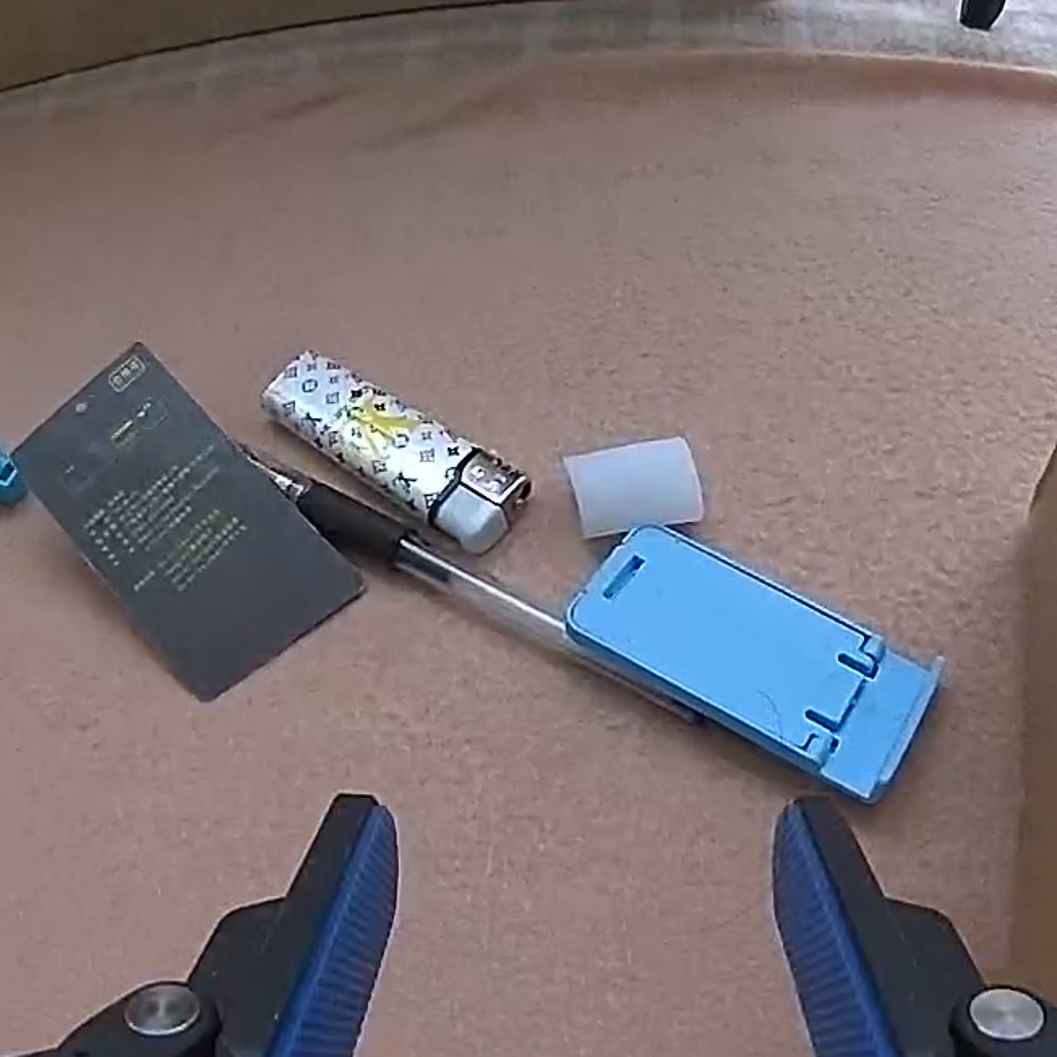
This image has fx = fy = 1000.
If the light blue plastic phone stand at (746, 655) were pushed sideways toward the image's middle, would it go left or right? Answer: Left
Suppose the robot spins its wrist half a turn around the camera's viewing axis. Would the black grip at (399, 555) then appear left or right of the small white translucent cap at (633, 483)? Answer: Right
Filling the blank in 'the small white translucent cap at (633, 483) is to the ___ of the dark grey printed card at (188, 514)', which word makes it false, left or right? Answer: Left
